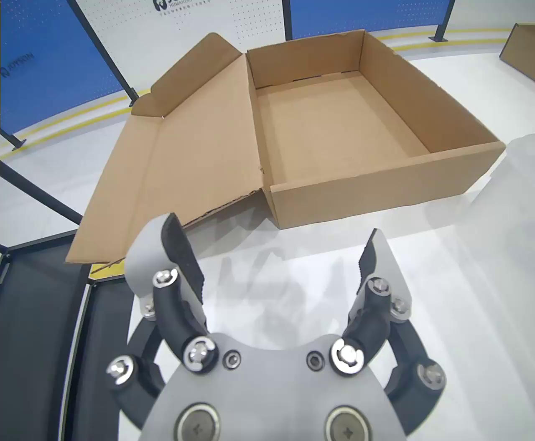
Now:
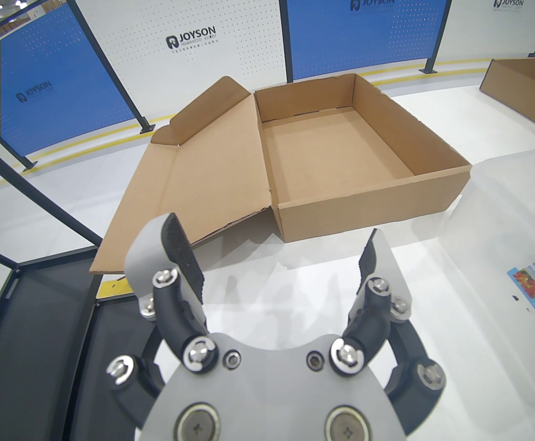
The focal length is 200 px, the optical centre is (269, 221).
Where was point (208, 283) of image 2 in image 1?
hidden
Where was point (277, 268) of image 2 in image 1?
[271, 259]
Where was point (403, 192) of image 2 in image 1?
[419, 172]
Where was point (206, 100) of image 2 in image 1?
[191, 63]
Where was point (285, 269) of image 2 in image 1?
[280, 259]
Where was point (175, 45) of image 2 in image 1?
[163, 6]
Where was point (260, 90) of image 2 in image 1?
[253, 50]
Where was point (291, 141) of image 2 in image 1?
[290, 111]
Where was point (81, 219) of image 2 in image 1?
[74, 200]
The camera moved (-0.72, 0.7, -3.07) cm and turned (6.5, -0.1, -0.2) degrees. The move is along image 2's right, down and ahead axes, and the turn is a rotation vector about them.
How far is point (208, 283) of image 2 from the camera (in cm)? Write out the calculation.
In image 1: hidden, so can't triangulate
Depth ~ 23.3 cm
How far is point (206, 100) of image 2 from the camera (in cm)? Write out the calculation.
In image 1: (191, 63)
Lens distortion: too large to triangulate
Depth ~ 39.0 cm
